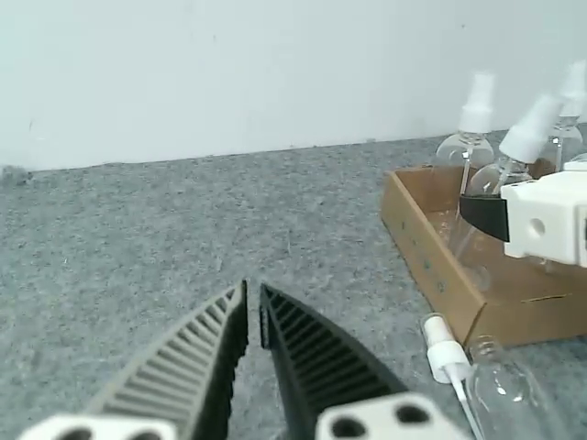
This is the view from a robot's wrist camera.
Let me know the depth of point column 420, row 50. Measure in cm. No need to be exact. Answer in JSON. -> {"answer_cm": 47}
Let me know the depth of the box at pixel column 431, row 264. Measure in cm. No need to be exact. Answer in JSON. -> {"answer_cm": 30}
Is the distance from the camera to point column 157, row 201 smaller than the distance from the camera to point column 395, row 123? Answer in JSON. -> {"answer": true}
